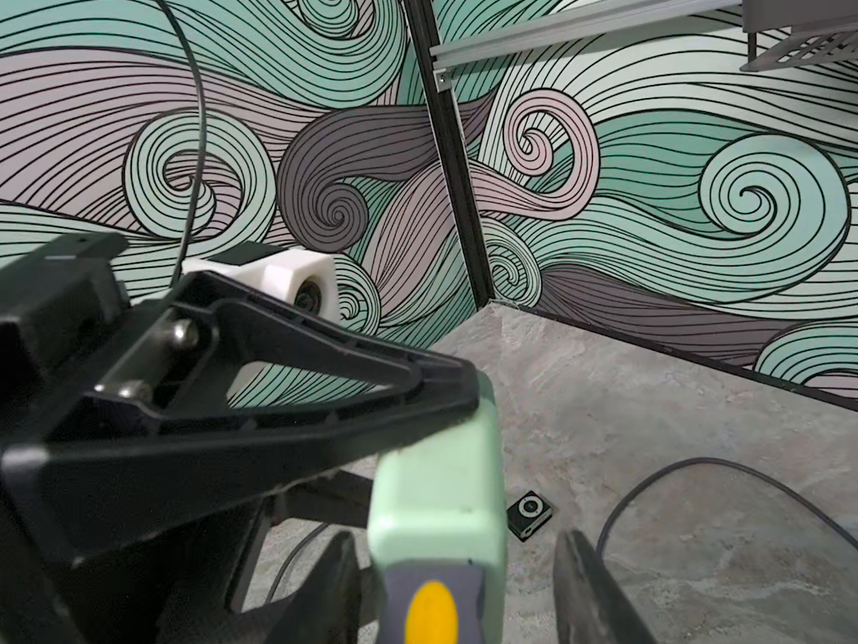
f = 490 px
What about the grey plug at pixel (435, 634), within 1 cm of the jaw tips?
nope
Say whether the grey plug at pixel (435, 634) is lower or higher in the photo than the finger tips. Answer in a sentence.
In the photo, the grey plug at pixel (435, 634) appears lower than the finger tips.
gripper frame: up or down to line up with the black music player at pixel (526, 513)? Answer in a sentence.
You'd move down.
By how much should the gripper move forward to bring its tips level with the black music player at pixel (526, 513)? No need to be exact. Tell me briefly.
Estimated 26 cm.
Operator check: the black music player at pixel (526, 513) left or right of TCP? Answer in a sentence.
I'd say right.
